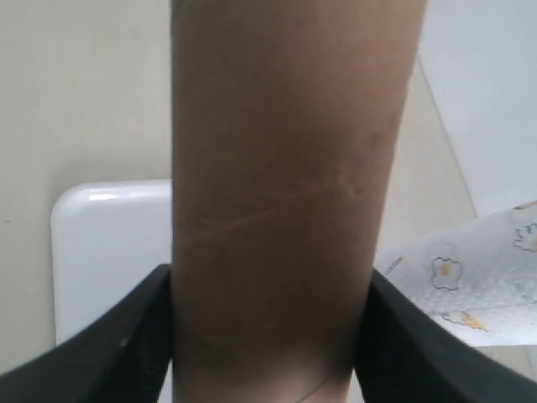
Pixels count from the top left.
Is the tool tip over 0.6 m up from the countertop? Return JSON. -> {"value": false}
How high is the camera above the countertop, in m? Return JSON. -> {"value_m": 0.362}
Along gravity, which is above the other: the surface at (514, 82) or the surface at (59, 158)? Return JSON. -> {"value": "surface at (514, 82)"}
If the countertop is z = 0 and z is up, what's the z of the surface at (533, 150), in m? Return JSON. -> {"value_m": 0.097}
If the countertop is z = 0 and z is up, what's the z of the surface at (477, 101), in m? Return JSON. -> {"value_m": 0.057}
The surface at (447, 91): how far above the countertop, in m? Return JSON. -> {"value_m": 0.025}
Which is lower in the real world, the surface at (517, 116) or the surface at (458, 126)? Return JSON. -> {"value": "surface at (458, 126)"}
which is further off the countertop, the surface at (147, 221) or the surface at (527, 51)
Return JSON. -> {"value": "surface at (527, 51)"}
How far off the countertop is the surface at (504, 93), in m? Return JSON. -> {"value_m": 0.092}
